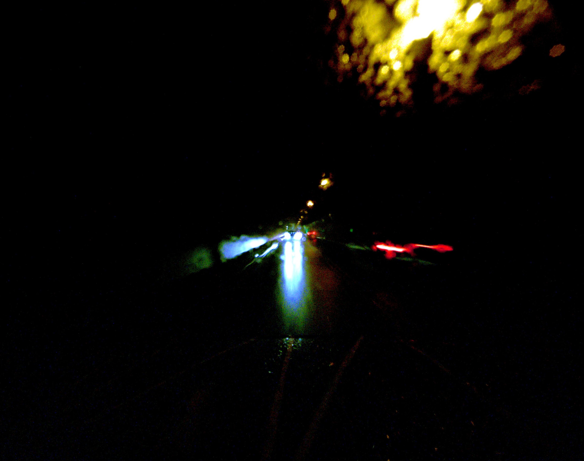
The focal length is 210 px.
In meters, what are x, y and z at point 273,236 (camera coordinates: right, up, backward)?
(-3.26, -0.61, -34.33)

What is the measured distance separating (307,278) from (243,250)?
720cm

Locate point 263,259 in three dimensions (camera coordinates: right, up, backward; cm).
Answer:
(-182, -162, -1260)

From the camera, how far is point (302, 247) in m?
21.3

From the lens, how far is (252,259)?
11.2 meters

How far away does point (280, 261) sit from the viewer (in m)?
11.3

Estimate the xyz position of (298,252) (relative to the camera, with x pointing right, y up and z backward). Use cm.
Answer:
(40, -155, -1592)

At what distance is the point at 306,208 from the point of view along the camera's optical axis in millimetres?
30419

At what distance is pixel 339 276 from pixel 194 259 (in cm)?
515

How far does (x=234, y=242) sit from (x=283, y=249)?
21.4ft

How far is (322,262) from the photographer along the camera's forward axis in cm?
1067

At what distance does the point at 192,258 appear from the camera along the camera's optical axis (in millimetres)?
6928

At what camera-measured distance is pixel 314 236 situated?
3698 cm

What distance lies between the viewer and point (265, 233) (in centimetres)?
2537

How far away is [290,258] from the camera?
12.4 metres

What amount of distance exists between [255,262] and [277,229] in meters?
33.9
